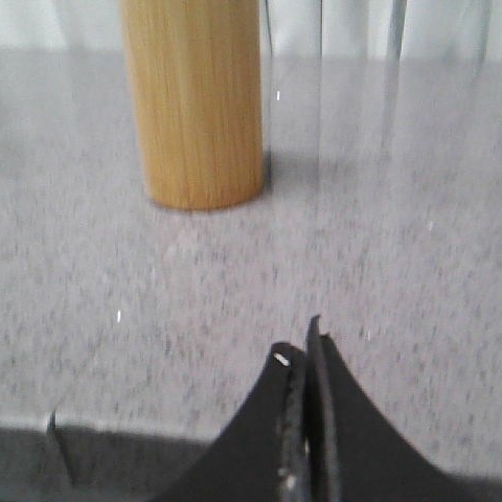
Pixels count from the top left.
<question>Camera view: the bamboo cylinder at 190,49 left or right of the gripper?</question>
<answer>Left, judging by the image.</answer>
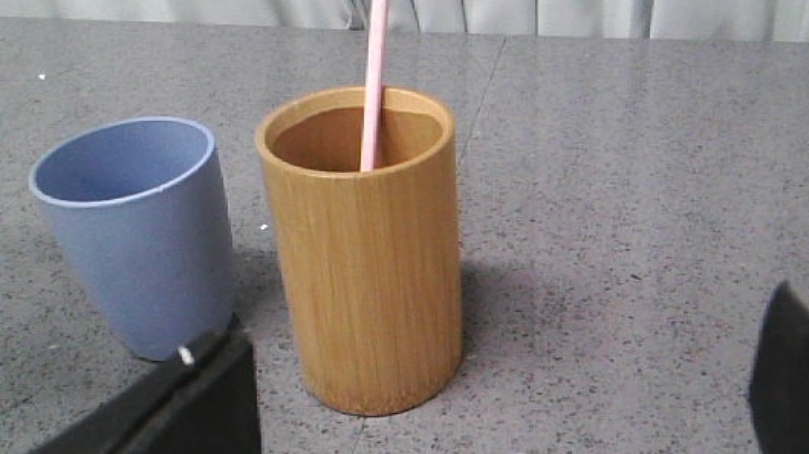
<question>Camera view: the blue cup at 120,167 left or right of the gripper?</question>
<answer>Left, judging by the image.</answer>
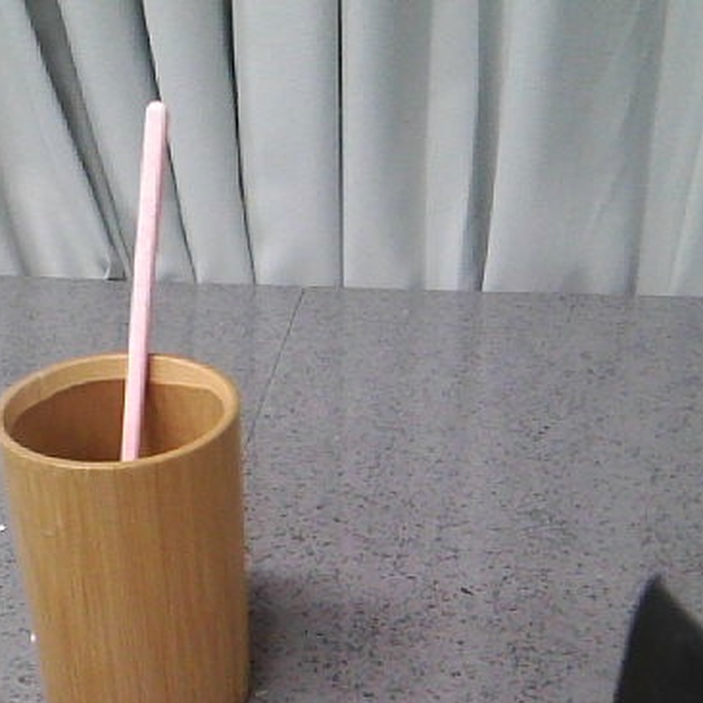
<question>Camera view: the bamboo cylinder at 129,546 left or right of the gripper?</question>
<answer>Left, judging by the image.</answer>
